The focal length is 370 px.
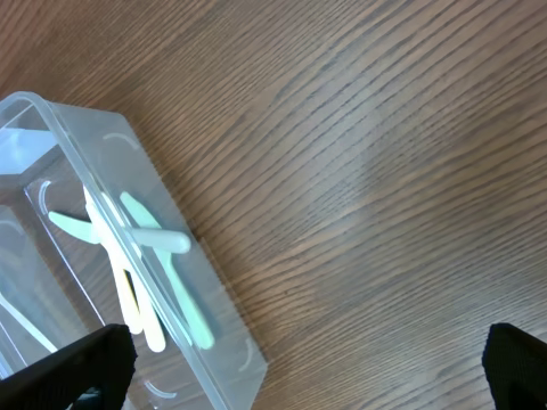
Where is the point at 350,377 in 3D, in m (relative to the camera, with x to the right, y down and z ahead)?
(0.073, 0.164, 0.345)

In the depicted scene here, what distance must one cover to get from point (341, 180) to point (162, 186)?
0.570ft

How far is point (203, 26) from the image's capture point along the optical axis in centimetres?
32.7

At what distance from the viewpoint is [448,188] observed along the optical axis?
28.4 cm

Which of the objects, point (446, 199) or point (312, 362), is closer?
point (446, 199)

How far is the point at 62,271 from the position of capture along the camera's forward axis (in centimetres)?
43.6

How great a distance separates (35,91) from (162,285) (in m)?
0.267

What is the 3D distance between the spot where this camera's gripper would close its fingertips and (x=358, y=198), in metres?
0.229

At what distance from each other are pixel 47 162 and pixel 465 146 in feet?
1.310

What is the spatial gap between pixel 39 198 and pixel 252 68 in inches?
11.15

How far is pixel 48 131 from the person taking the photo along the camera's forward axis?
1.126ft

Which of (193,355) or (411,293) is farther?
(411,293)

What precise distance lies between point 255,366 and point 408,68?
30.2cm

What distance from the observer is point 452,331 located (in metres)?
0.305

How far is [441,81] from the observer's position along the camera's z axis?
0.891 ft

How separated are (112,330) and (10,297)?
0.478 meters

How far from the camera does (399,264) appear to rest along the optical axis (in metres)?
0.309

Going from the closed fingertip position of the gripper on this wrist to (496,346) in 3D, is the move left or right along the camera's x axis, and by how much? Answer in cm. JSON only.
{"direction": "right", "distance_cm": 4.6}

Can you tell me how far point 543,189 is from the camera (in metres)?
0.262

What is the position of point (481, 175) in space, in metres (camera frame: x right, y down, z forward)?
(0.162, -0.023, 0.275)

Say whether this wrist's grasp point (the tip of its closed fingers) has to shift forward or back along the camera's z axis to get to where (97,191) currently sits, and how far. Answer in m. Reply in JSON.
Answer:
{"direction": "forward", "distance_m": 0.184}

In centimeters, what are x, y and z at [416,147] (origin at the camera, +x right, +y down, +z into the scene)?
(11.5, -4.6, 28.7)

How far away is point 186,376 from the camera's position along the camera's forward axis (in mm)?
409

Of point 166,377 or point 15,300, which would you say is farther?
point 15,300

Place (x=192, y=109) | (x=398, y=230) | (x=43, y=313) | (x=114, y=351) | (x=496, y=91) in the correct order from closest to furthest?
(x=114, y=351)
(x=496, y=91)
(x=398, y=230)
(x=192, y=109)
(x=43, y=313)

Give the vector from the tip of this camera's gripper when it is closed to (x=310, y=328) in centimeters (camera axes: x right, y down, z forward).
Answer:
(2.8, 8.3, 25.4)

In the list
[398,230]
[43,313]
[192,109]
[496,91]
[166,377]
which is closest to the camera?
[496,91]
